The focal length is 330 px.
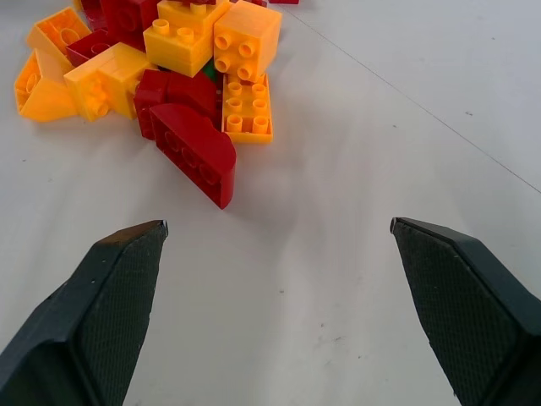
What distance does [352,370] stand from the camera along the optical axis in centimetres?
14.0

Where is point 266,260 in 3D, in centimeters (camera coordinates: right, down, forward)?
(0.0, 2.8, 16.1)

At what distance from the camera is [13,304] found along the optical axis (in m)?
0.14

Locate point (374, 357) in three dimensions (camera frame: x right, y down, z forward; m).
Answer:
(0.047, 0.066, 0.142)

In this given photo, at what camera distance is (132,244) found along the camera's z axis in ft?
0.25

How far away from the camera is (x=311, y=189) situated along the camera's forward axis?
7.27 inches

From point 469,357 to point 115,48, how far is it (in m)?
0.21

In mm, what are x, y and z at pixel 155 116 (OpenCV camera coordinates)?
(-54, -42, 163)

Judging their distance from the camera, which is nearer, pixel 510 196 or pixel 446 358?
pixel 446 358

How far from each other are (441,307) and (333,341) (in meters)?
0.08

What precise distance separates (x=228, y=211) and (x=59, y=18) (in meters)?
0.16

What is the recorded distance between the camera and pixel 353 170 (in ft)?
0.64

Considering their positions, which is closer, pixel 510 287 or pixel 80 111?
pixel 510 287

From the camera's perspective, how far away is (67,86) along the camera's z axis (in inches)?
6.93

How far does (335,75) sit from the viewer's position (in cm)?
23.6

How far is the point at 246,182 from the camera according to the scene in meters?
0.18

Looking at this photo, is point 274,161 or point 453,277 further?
point 274,161

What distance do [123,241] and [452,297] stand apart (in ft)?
0.24

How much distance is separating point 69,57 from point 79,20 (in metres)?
0.03

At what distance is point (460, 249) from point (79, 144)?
187 millimetres

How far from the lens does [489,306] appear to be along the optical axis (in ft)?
0.20
